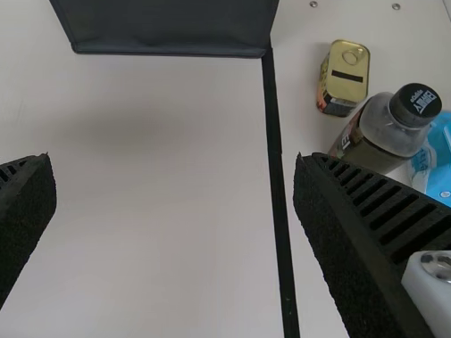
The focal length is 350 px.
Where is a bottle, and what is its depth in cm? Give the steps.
Position in the image: (384, 135)
Endpoints: (363, 108), (418, 149)
Span in the image = √((418 - 363)² + (149 - 108)²) = 69 px
True span ≈ 6.5 cm
Depth = focal length × true span / span in the image = 350 × 6.5 / 69 = 33.0 cm
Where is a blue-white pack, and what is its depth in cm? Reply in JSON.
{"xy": [446, 170], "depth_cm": 40.7}
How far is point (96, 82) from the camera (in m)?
0.514
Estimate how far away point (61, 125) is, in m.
0.484
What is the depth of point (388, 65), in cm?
53.6
